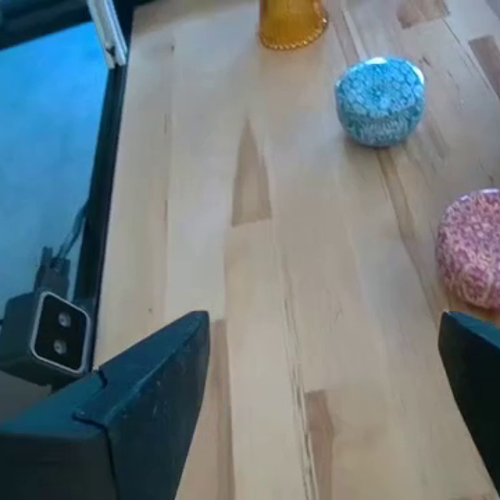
width of the blue holder at <379, 89>: 6.0cm
the blue holder at <379, 89>/the pink patterned holder at <499, 238> farther from lens: the blue holder
